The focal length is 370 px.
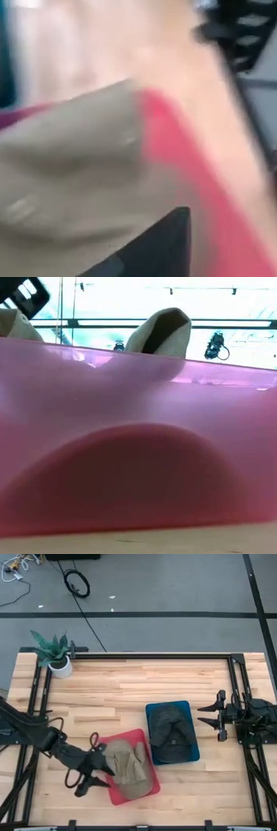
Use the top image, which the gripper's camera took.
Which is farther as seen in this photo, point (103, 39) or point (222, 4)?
point (222, 4)

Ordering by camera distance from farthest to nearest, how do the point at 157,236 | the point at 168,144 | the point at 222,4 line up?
the point at 222,4 > the point at 168,144 > the point at 157,236

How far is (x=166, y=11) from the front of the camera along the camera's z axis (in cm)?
50.2

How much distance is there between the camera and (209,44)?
474 millimetres

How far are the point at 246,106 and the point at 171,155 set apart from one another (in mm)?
142

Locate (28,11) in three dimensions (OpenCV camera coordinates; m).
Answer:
(-0.113, -0.135, 0.439)

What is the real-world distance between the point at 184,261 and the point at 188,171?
21.2cm

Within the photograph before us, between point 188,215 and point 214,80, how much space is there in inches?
13.66

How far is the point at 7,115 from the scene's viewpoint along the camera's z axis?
0.265 m

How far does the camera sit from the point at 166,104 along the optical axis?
355mm

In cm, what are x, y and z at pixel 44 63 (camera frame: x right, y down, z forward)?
(-8.8, -7.2, 39.0)

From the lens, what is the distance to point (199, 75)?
1.404 ft

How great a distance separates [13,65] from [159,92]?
0.467 ft

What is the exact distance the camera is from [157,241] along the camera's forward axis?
0.082 m

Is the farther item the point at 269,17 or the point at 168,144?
the point at 269,17

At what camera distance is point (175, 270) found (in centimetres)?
8.3

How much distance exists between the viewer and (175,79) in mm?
415

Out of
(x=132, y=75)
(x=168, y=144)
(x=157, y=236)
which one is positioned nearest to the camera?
(x=157, y=236)

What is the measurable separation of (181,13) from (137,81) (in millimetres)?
167

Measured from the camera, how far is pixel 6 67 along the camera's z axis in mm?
305

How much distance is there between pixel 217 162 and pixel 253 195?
0.153 ft

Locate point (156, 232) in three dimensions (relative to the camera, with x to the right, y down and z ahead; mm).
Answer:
(4, 22, 87)
